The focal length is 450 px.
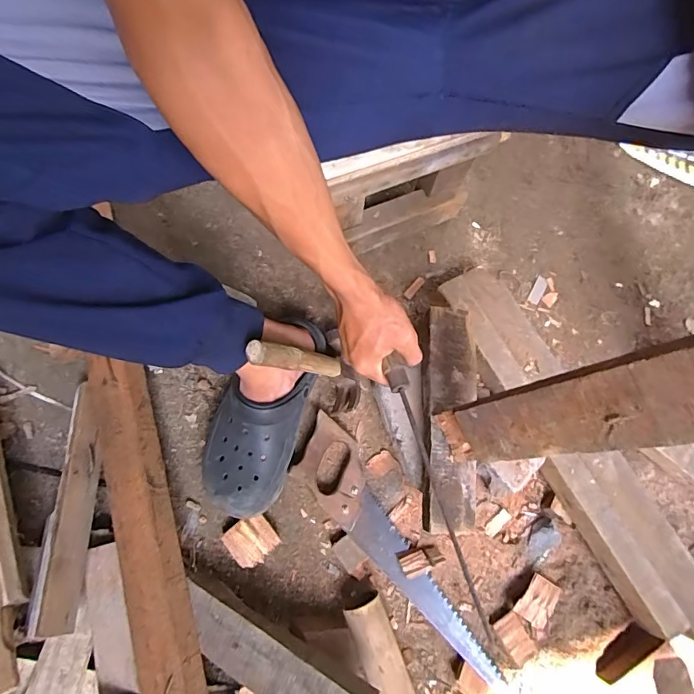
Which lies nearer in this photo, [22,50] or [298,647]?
[22,50]

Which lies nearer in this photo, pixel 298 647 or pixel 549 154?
pixel 298 647

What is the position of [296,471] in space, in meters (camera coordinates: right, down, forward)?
(-0.067, 0.168, 0.606)

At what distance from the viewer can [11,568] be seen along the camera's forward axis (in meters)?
0.51

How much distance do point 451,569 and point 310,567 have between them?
0.19 m

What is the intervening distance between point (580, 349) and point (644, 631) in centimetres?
39.5

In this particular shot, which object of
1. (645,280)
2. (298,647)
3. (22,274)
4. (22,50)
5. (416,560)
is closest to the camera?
(22,50)

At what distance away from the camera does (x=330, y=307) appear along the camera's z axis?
2.339ft

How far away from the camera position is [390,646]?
0.55 metres

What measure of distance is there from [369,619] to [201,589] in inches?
8.13

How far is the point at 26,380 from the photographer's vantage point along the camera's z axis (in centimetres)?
64.8

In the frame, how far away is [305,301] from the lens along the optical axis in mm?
721

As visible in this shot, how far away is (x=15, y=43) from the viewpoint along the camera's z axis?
0.27 m

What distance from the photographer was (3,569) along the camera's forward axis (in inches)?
19.95

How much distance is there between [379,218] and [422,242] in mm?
105

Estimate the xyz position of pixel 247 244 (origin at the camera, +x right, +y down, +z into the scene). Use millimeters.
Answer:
(-160, -166, 730)

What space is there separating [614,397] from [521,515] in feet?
1.27

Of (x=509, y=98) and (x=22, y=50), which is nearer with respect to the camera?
(x=22, y=50)

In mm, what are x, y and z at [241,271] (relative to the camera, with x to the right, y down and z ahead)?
(-167, -120, 714)

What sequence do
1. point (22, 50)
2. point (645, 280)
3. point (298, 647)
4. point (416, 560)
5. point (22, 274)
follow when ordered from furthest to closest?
point (645, 280) > point (416, 560) > point (298, 647) > point (22, 274) > point (22, 50)

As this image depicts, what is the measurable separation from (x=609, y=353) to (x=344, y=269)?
1.748 ft

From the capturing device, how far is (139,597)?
514 millimetres

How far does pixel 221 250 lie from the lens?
2.337 ft
